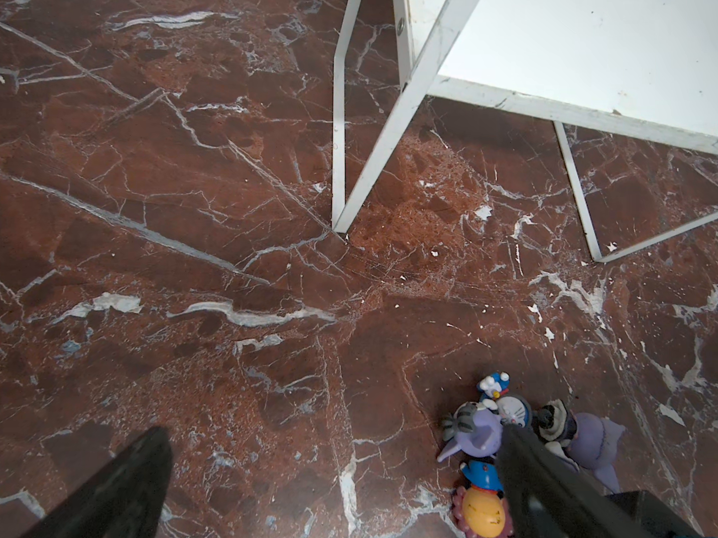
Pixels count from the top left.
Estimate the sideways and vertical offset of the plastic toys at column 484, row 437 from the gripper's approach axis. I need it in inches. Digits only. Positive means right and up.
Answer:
+4.2, -4.8
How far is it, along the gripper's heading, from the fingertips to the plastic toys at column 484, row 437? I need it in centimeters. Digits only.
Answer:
9.3
